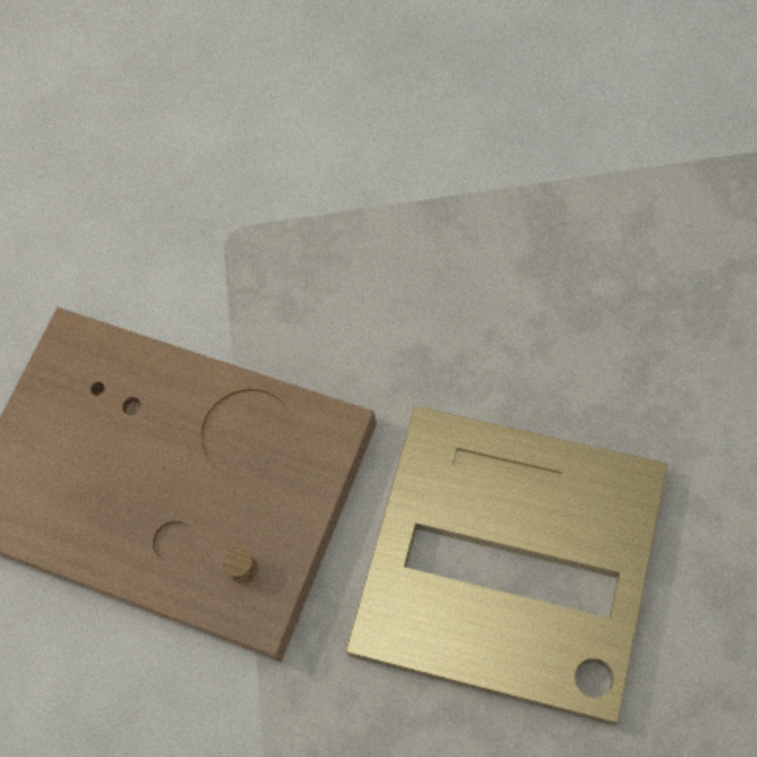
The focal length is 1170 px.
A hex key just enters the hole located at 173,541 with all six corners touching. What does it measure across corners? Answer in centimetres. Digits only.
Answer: 2.1
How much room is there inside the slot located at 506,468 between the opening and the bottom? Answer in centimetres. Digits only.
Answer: 0.4
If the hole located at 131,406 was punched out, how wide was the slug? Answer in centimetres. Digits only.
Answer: 1.1
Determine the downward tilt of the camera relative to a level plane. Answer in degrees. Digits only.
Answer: 68
